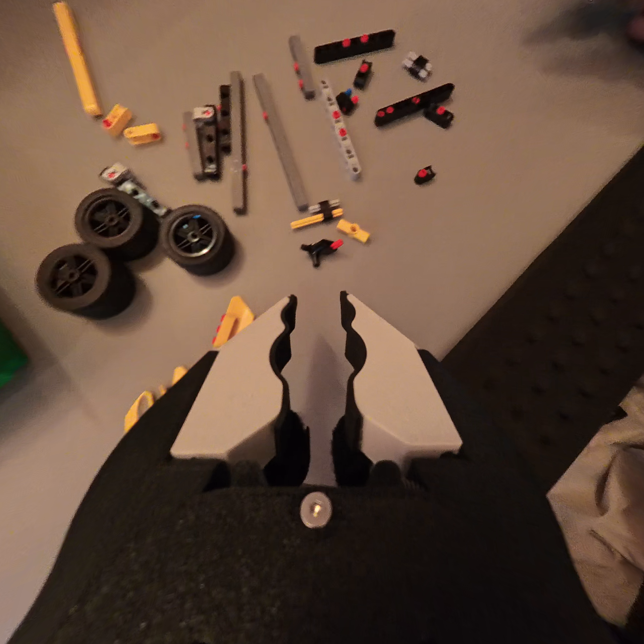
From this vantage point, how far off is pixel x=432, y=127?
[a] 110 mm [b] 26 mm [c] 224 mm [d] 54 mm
c
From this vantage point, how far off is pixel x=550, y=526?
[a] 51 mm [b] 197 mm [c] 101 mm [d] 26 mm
a
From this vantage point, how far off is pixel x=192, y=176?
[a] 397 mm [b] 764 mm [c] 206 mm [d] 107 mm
c
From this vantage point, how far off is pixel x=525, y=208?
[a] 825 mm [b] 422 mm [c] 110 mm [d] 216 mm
d
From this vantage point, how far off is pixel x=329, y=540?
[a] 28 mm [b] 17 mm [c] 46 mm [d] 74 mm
c
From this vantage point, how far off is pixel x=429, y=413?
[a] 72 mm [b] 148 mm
a
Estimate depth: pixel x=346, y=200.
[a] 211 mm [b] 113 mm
a
